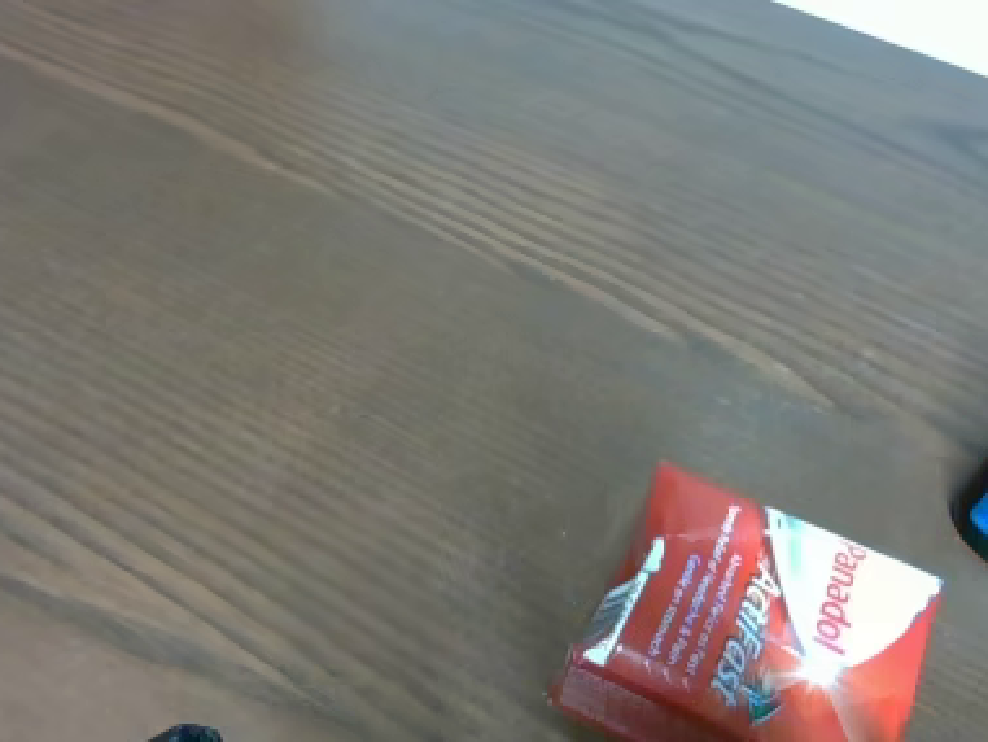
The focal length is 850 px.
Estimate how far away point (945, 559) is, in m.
0.276
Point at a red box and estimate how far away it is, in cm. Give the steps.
Pixel: (745, 657)
Endpoints: (616, 583), (907, 720)
Size in pixels = √((907 - 616)² + (720 - 583)²) = 322 px
Actual size ≈ 7.8 cm
Distance from the camera = focal length × actual size / size in pixels = 850 × 7.8 / 322 = 20.6 cm
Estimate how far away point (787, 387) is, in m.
0.315
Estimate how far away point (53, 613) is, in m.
0.218
